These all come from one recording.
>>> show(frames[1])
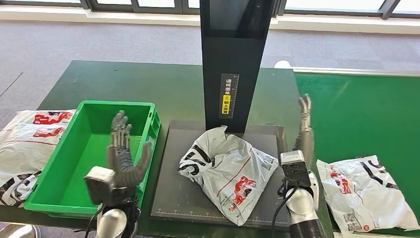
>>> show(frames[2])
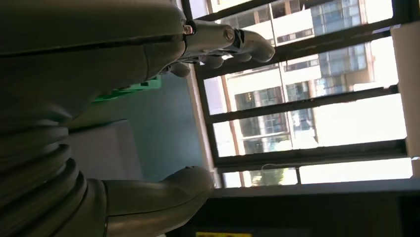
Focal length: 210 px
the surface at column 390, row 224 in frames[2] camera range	11.6 inches.
